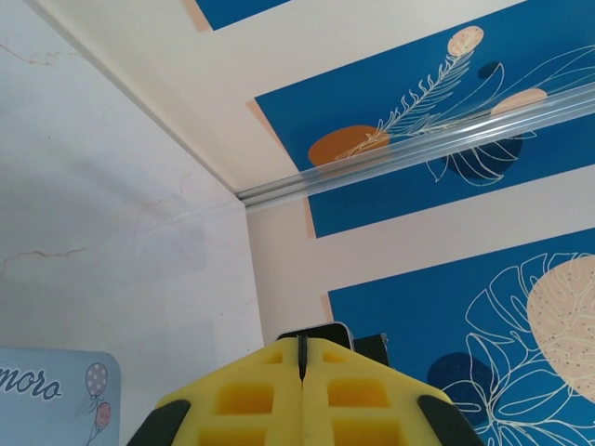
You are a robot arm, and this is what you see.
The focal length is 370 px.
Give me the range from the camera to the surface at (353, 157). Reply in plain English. The image puts the surface at (353, 157) at a depth of 75.4 cm.
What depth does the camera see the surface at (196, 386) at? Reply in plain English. Looking through the camera, the surface at (196, 386) is about 6.8 cm away.
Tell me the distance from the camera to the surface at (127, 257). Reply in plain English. From where the picture was taken, the surface at (127, 257) is about 36.6 cm away.
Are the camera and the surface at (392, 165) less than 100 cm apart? Yes
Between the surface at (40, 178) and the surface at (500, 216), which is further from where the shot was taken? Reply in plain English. Of the pair the surface at (500, 216) and the surface at (40, 178), the one farther out is the surface at (500, 216).
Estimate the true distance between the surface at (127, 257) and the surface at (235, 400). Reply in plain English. The real-world distance between the surface at (127, 257) and the surface at (235, 400) is approximately 33.5 cm.
